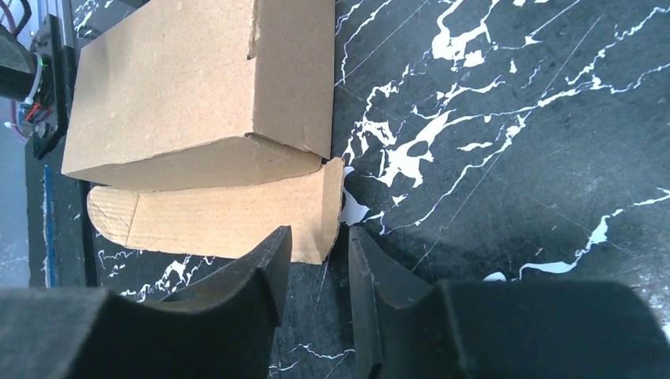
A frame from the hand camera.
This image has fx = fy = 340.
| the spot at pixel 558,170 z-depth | 116mm |
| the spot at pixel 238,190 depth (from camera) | 201mm |
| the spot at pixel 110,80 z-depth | 204mm |
